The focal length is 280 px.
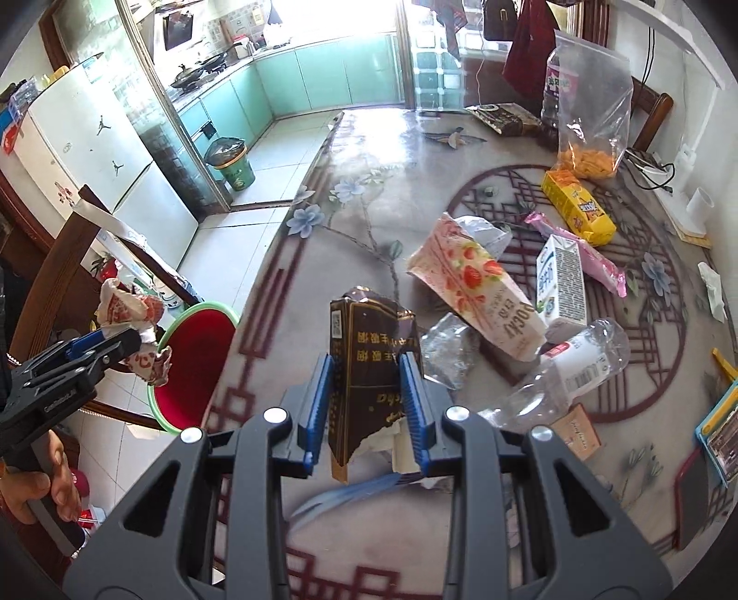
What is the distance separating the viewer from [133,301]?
6.48 inches

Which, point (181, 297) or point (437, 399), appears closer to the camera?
point (437, 399)

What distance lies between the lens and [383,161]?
1.525 ft

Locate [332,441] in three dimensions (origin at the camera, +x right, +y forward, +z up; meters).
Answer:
(-0.015, 0.110, -0.066)

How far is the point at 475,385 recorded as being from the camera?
0.256 meters

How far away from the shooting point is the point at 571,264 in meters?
0.248

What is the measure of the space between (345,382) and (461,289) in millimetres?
200

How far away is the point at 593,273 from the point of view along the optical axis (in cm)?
26.7

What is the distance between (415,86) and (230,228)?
133.3cm

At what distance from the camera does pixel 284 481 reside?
229mm

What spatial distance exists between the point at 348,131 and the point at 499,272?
0.472 metres

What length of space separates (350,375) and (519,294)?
185 millimetres

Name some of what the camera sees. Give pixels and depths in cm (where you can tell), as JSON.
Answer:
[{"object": "pink strawberry snack box", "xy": [479, 295], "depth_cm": 25.5}, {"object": "crushed clear bottle", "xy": [567, 364]}, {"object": "small white carton", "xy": [560, 281], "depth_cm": 23.9}, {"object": "clear film wrapper", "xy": [449, 346]}, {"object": "torn brown cigarette pack", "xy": [369, 360], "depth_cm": 11.6}, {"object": "yellow box", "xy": [578, 207], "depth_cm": 30.4}]

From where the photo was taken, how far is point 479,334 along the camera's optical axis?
0.272 meters

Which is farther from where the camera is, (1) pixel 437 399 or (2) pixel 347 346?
(2) pixel 347 346

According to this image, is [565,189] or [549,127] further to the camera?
[549,127]

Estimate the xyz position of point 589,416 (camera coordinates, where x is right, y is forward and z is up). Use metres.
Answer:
(0.234, 0.209, -0.134)

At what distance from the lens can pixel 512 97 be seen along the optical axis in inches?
31.43
